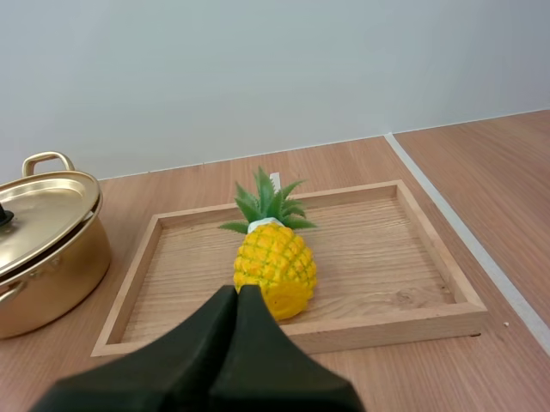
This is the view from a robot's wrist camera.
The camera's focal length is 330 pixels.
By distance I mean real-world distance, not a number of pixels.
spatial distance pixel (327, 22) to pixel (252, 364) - 404 mm
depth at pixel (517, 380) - 194 mm
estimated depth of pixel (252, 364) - 62 mm
